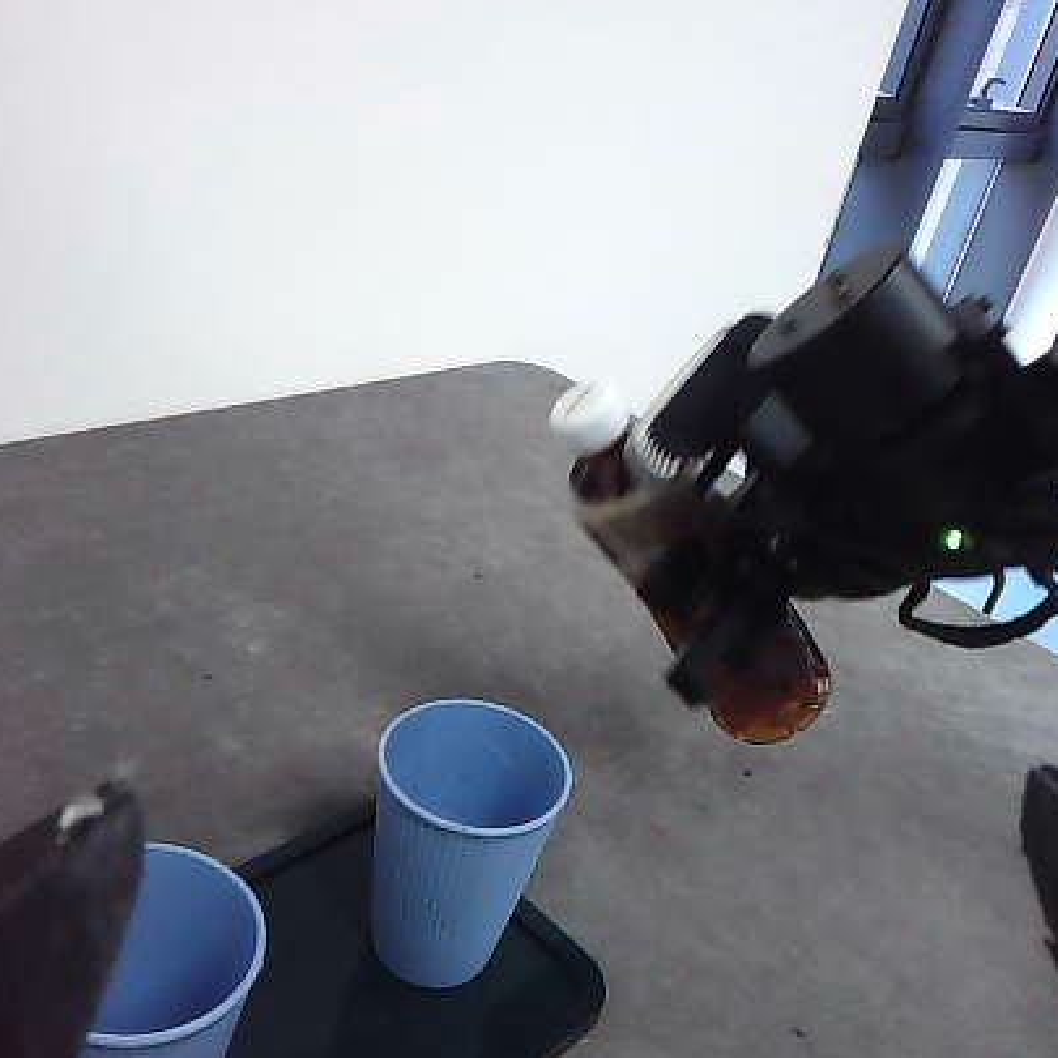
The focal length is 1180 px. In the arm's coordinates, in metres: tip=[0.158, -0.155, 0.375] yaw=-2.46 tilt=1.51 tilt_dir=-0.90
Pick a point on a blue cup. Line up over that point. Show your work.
Blue cup: at (476, 782)
Going straight down, the gripper lands: below the picture
Gap right in the picture: about -0.001 m
Gap up in the picture: about 0.353 m
Picture right, in the arm's axes = (cos(yaw), sin(yaw)) = (cos(-2.46), sin(-2.46)) = (-0.777, -0.630)
Picture up, in the arm's axes = (-sin(yaw), cos(yaw)) = (0.630, -0.777)
Move = gap right * picture right + gap up * picture up = -0.001 * (-0.777, -0.630) + 0.353 * (0.630, -0.777) = (0.223, -0.274) m
Target = tip + move = (0.158, -0.155) + (0.223, -0.274) = (0.381, -0.429) m
Length of the move = sqrt(0.223^2 + (-0.274)^2) = 0.353 m
Lined up before the move (within 0.02 m)? 0.353 >= 0.02, so no
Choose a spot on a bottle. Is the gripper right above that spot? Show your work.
Bottle: at (638, 508)
Going straight down, the gripper lands: below the picture
Gap right in the picture: about 0.043 m
Gap up in the picture: about 0.354 m
Picture right, in the arm's axes = (cos(yaw), sin(yaw)) = (cos(-2.46), sin(-2.46)) = (-0.777, -0.630)
Picture up, in the arm's axes = (-sin(yaw), cos(yaw)) = (0.630, -0.777)
Move = gap right * picture right + gap up * picture up = 0.043 * (-0.777, -0.630) + 0.354 * (0.630, -0.777) = (0.190, -0.302) m
Target = tip + move = (0.158, -0.155) + (0.190, -0.302) = (0.348, -0.457) m
Length of the move = sqrt(0.190^2 + (-0.302)^2) = 0.357 m
Lined up (within 0.02 m)? 0.357 >= 0.02, so no
